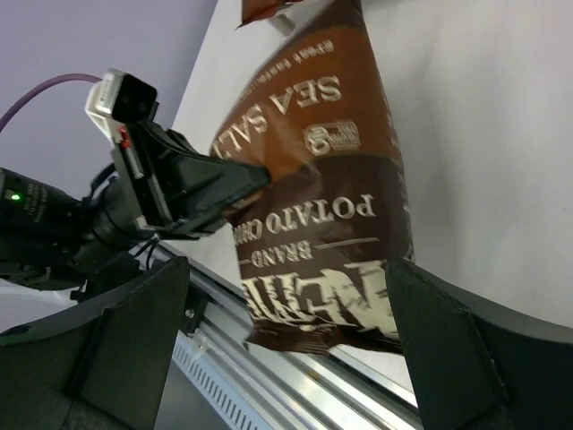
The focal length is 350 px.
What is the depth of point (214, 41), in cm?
74.8
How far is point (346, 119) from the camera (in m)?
0.222
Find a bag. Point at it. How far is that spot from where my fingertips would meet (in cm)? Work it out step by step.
Where the fingertips would meet: pixel (285, 264), depth ≈ 14.9 cm
Bag: pixel (319, 235), depth ≈ 22.0 cm
Ahead = object depth − fingertip depth = 22.0 − 14.9 = 7.1 cm
Right of the fingertips ≈ 2.0 cm
Down from the fingertips ≈ -0.9 cm
Distance = √(ahead² + right² + down²) = √(7.1² + 2.0² + (-0.9)²) = 7.4 cm
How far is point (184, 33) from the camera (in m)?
0.806
